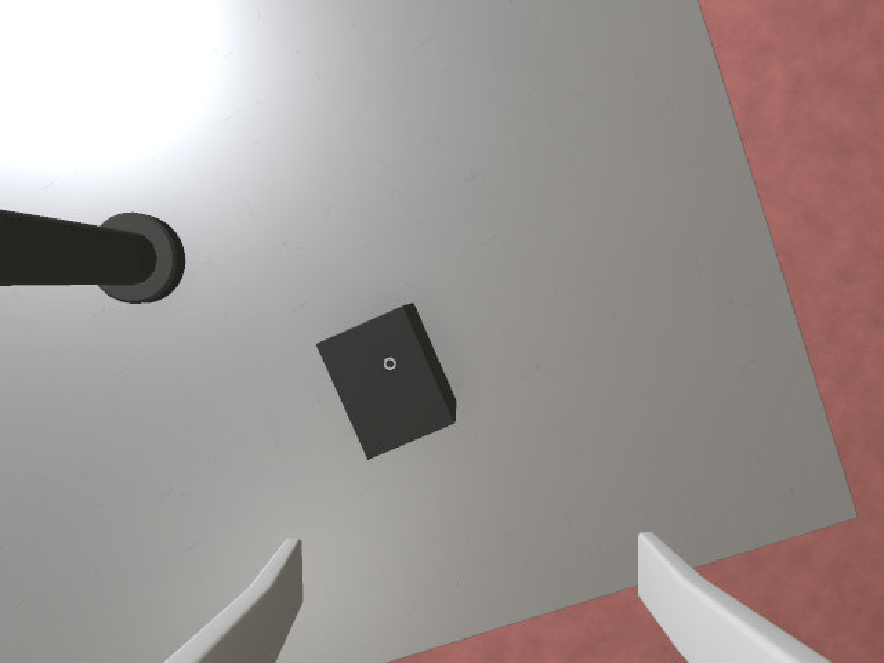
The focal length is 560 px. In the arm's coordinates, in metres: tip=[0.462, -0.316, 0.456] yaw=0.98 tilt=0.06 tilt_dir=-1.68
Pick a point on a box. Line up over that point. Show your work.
Box: at (383, 391)
Spot straight below the gripper: (465, 373)
Gap right in the image ≈ -0.069 m
Gap up in the image ≈ 0.001 m
Image right, in the arm's axes = (cos(yaw), sin(yaw)) = (cos(0.98), sin(0.98)) = (0.557, 0.830)
Image up, in the arm's axes = (-sin(yaw), cos(yaw)) = (-0.830, 0.557)
Move = gap right * image right + gap up * image up = -0.069 * (0.557, 0.830) + 0.001 * (-0.830, 0.557) = (-0.039, -0.057) m
New position = tip + move = (0.462, -0.316) + (-0.039, -0.057) = (0.423, -0.373) m
Distance to move = sqrt((-0.039)^2 + (-0.057)^2) = 0.069 m
Already lined up (within 0.02 m)? 0.069 >= 0.02, so no
